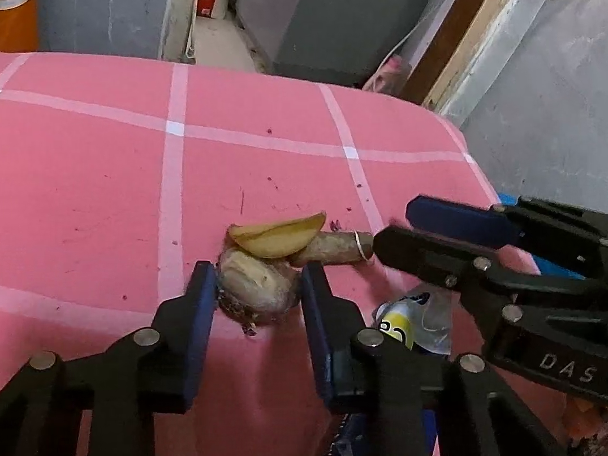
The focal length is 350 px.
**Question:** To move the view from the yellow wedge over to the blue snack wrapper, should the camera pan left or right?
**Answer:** Right.

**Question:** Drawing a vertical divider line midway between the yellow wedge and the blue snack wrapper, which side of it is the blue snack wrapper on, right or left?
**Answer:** Right.

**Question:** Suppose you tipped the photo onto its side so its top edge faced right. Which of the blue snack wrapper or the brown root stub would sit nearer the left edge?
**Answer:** The blue snack wrapper.

